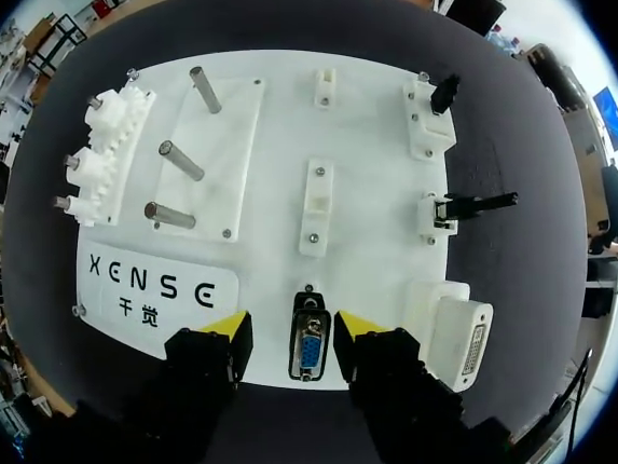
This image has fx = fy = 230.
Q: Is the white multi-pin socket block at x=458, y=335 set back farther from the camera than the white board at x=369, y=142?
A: no
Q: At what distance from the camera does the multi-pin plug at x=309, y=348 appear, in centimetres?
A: 8 centimetres
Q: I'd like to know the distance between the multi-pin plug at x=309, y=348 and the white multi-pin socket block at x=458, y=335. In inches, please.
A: 3 inches
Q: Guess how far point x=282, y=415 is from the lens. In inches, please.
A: 5 inches
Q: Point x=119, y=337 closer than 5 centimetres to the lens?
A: no
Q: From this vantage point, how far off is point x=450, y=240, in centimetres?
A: 15 centimetres
